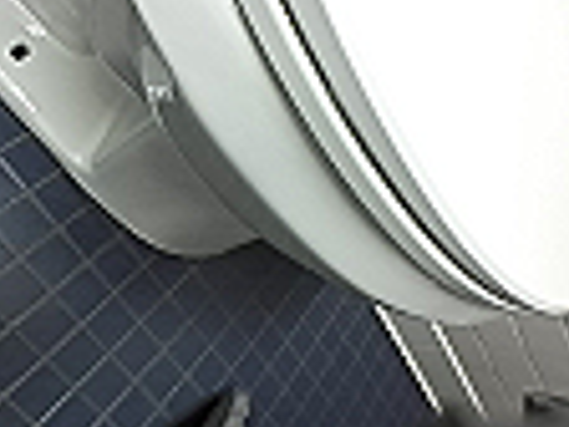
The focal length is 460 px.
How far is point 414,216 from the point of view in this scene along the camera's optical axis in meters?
0.239

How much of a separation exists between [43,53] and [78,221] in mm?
197

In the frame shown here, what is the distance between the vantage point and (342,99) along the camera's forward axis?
20.4cm

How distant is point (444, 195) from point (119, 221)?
473mm

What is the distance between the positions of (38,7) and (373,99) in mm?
489

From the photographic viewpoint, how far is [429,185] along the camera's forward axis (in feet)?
0.719

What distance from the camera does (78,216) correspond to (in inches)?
22.33

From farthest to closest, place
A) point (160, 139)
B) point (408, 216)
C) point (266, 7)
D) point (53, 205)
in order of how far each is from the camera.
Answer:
point (53, 205)
point (160, 139)
point (408, 216)
point (266, 7)

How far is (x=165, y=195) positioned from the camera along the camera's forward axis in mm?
524

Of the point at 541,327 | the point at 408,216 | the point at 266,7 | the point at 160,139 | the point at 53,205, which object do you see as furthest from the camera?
the point at 541,327

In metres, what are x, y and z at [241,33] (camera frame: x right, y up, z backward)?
(-0.019, 0.081, -0.209)

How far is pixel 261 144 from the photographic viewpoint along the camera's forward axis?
0.781ft

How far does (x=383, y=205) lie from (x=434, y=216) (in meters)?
0.026

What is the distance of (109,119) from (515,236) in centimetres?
48.4

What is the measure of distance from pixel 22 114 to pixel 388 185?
466 millimetres

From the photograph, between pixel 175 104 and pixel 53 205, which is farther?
pixel 53 205

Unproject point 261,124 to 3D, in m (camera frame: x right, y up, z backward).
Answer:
(-0.011, 0.044, -0.231)

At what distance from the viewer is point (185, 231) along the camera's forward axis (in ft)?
1.864

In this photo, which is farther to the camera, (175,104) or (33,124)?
(33,124)

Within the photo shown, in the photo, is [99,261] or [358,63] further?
[99,261]

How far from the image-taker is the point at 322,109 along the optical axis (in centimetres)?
20.9

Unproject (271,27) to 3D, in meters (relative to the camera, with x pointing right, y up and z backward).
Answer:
(-0.005, 0.080, -0.199)

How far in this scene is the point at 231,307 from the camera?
69.3 cm
